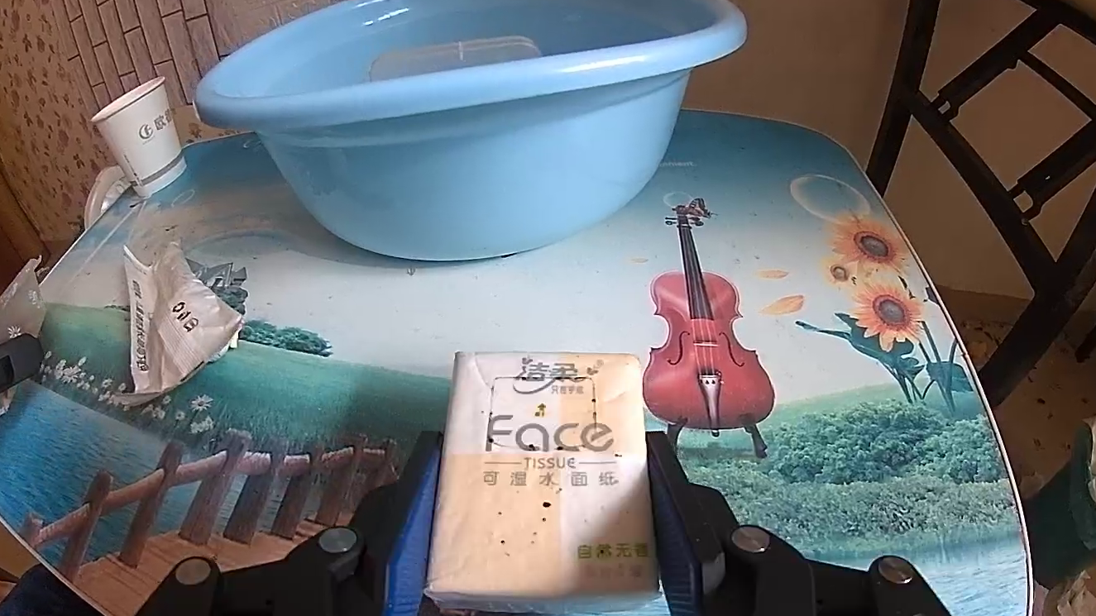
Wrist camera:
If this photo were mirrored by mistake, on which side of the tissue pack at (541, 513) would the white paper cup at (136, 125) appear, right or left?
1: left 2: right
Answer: 2
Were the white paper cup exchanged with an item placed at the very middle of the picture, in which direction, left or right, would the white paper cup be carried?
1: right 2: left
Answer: 1
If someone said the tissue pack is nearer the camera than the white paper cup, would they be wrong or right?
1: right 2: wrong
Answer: 1
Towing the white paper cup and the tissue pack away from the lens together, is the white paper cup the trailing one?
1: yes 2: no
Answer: 2
